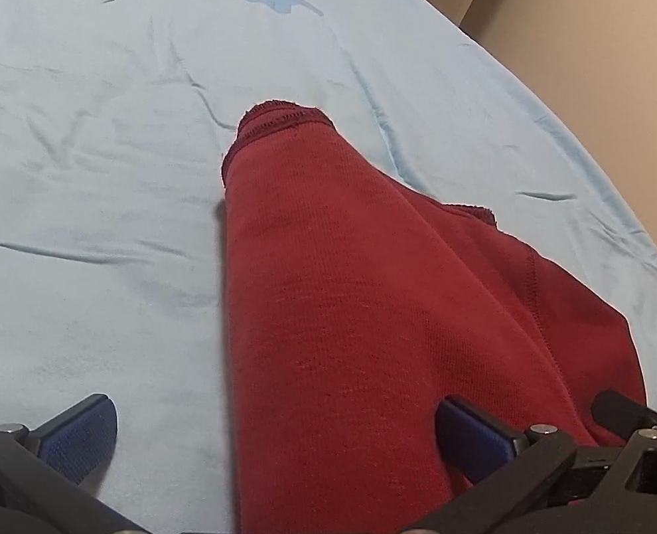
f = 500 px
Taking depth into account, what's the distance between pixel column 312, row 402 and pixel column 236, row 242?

Approximately 8 cm.

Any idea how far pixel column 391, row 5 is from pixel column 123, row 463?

Close to 104 cm.

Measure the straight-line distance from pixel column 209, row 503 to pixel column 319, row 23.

63 cm or so.

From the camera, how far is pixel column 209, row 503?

Roughly 14 cm.

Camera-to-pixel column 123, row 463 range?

Looks like 13 cm.

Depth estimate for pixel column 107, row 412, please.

I'd say 13 cm.

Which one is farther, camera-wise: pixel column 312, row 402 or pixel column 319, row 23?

The farther one is pixel column 319, row 23.

